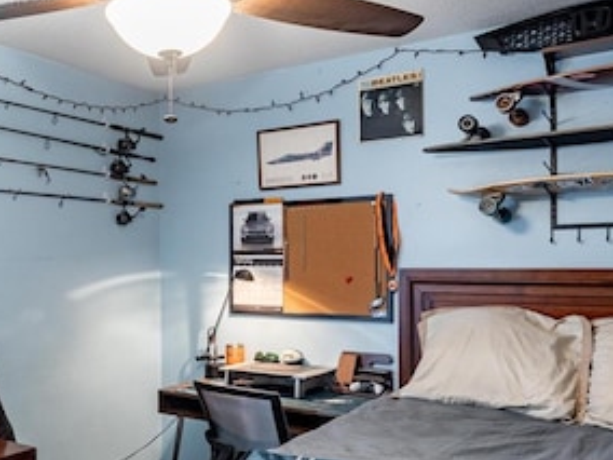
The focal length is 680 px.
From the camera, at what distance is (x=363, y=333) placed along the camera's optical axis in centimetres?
343

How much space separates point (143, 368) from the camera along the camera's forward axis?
3806 millimetres

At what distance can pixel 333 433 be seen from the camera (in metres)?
2.24

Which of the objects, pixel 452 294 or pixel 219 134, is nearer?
pixel 452 294

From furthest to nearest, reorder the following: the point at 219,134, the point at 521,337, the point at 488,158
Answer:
the point at 219,134
the point at 488,158
the point at 521,337

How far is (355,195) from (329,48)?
72cm

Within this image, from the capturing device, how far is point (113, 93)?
372 centimetres

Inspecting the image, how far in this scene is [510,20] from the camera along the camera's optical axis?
10.2ft

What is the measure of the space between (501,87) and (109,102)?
198 centimetres

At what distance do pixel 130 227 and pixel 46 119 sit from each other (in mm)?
807

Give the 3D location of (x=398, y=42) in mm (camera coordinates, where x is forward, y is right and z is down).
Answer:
(3347, 398, -869)

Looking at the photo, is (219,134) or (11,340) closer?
(11,340)

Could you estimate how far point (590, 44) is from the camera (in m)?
2.95

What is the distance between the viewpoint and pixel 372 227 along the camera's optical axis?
343 cm

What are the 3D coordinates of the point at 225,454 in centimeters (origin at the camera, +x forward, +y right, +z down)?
(324, -40, 110)

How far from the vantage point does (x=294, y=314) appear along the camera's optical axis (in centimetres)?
358

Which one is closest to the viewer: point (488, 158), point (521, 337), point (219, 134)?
point (521, 337)

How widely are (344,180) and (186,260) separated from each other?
1.05m

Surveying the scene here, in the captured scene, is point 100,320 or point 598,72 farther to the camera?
point 100,320

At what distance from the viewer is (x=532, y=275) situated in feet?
10.0

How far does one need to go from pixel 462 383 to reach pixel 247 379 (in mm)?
1079

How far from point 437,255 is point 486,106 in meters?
0.69

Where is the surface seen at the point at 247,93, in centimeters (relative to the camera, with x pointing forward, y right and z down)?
(381, -35, -75)
